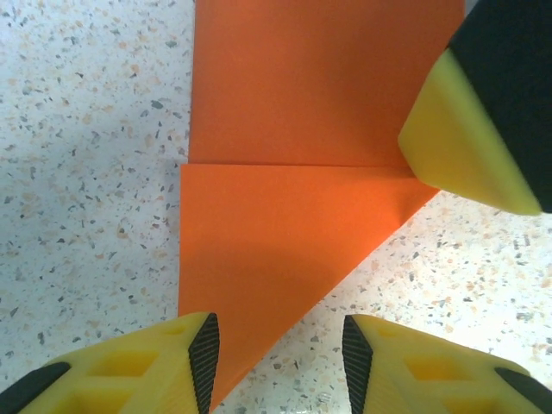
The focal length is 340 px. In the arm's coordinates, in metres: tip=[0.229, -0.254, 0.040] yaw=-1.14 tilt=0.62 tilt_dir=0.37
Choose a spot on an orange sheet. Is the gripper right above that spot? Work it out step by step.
Orange sheet: pixel (305, 86)
Spot straight below the gripper: (278, 317)
Gap right in the image ≈ 0.010 m
Gap up in the image ≈ 0.084 m
Image right, in the arm's axes = (cos(yaw), sin(yaw)) = (cos(-1.14), sin(-1.14)) = (0.418, -0.909)
Image up, in the arm's axes = (-sin(yaw), cos(yaw)) = (0.909, 0.418)
Move = gap right × image right + gap up × image up = 0.010 × (0.418, -0.909) + 0.084 × (0.909, 0.418) = (0.081, 0.026) m
New position = tip + move = (0.229, -0.254) + (0.081, 0.026) = (0.310, -0.228) m
Distance to move = √(0.081² + 0.026²) = 0.085 m
Lined up (within 0.02 m)? 0.085 ≥ 0.02, so no
